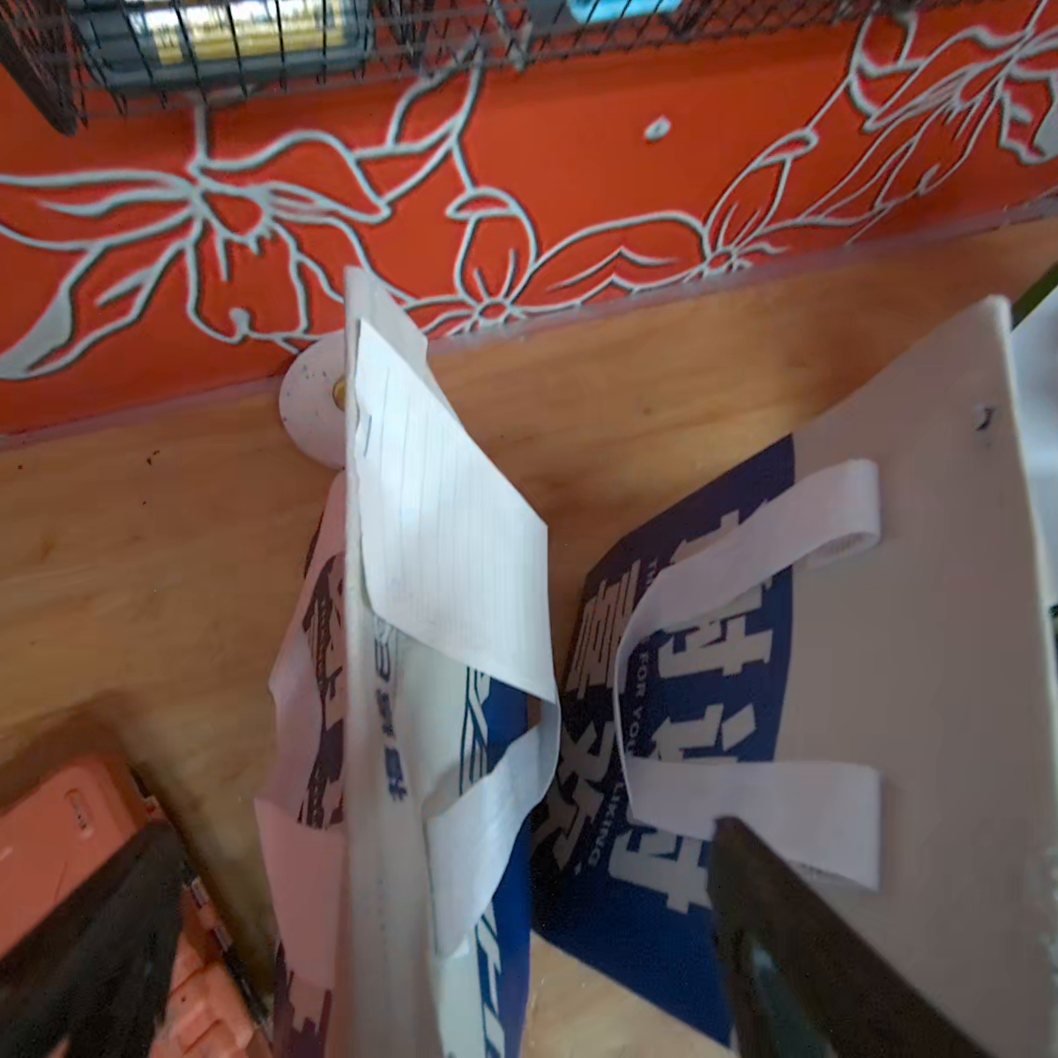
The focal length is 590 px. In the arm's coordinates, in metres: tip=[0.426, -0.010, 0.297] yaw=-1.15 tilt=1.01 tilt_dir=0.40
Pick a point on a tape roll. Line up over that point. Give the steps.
Tape roll: pixel (315, 383)
Going straight down, the gripper lands at: (432, 881)
Error right in the image: about -0.094 m
Error up in the image: about 0.316 m
Image right, in the arm's axes = (cos(yaw), sin(yaw)) = (cos(-1.15), sin(-1.15)) = (0.408, -0.913)
Image up, in the arm's axes = (-sin(yaw), cos(yaw)) = (0.913, 0.408)
Move = error right * image right + error up * image up = -0.094 * (0.408, -0.913) + 0.316 * (0.913, 0.408) = (0.250, 0.215) m
Goal = tip + move = (0.426, -0.010) + (0.250, 0.215) = (0.676, 0.205) m
Length of the move = sqrt(0.250^2 + 0.215^2) = 0.330 m
Lined up before moving (within 0.02 m)? 0.330 >= 0.02, so no
